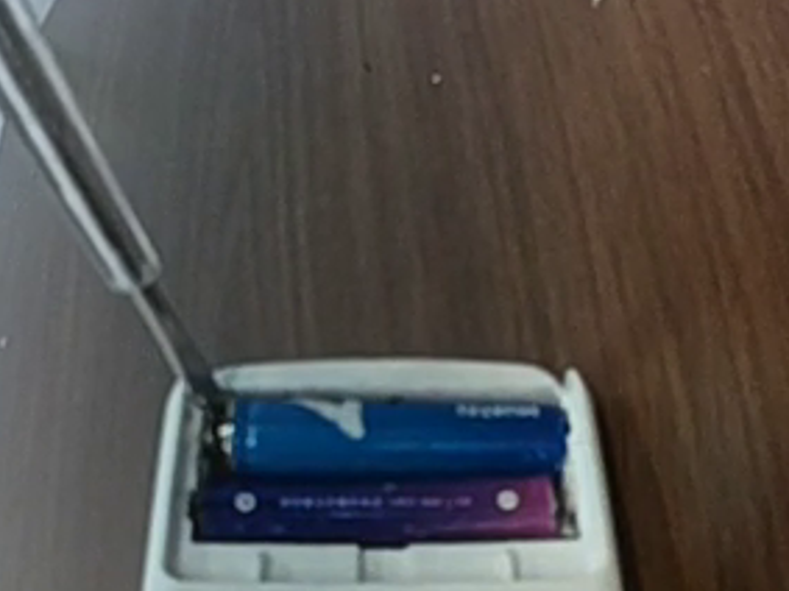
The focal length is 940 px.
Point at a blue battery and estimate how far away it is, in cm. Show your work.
Position in the image: (277, 436)
Edge pixels: (221, 437), (567, 437)
Size in the image = 567 - 221 = 346 px
Physical size: about 4.2 cm
Depth = focal length * physical size / size in the image = 940 * 4.2 / 346 = 11.4 cm
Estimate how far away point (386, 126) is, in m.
0.190
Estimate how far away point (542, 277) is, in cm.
13.9
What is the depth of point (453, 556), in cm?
10.0
